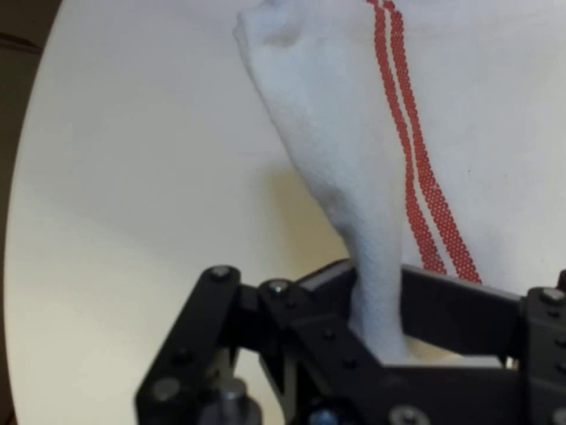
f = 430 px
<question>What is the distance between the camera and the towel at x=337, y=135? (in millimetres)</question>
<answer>Depth: 148 millimetres.</answer>
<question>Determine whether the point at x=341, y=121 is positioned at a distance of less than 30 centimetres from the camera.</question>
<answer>yes</answer>
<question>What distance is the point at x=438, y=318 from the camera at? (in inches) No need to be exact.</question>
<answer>4 inches from the camera.</answer>
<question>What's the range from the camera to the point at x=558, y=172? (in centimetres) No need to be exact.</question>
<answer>23 centimetres.</answer>
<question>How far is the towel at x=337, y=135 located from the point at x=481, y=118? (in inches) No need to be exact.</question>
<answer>About 4 inches apart.</answer>
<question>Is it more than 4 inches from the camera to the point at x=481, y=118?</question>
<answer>yes</answer>
